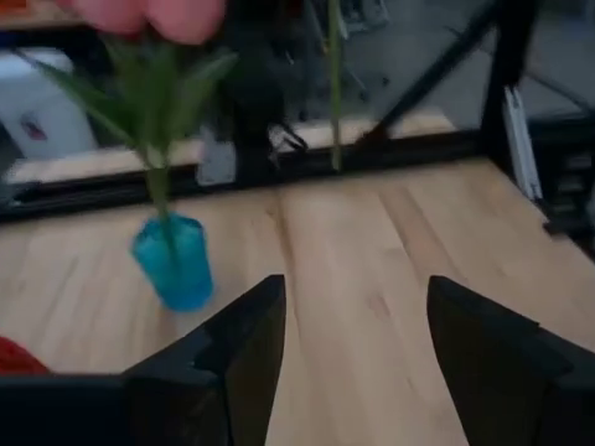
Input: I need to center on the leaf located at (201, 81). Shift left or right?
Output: Left.
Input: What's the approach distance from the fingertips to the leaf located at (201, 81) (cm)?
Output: Approx. 18.1 cm.
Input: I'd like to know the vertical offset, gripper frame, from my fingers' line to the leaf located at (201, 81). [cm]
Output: Estimate: 5.6 cm up.
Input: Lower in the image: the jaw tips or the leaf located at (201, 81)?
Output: The jaw tips are lower in the image.
